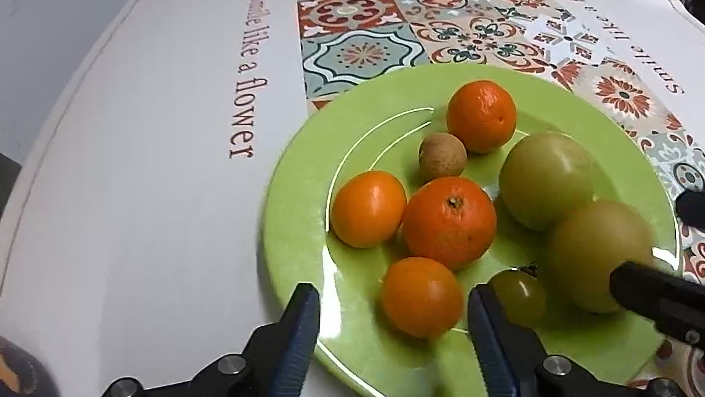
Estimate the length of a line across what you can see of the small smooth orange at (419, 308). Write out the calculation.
Physical size ~ 3.2 cm
Endpoints: (413, 338), (430, 259)
Apparent size = sqrt((430 - 413)**2 + (338 - 259)**2) = 81 px
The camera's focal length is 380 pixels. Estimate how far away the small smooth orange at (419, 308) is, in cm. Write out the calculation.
Distance = focal length * physical size / apparent size = 380 * 3.2 / 81 = 15.0 cm
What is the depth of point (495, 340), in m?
0.088
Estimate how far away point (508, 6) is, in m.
0.355
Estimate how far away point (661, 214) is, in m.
0.172
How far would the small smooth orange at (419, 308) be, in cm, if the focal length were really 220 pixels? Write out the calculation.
Distance = focal length * physical size / apparent size = 220 * 3.2 / 81 = 8.7 cm
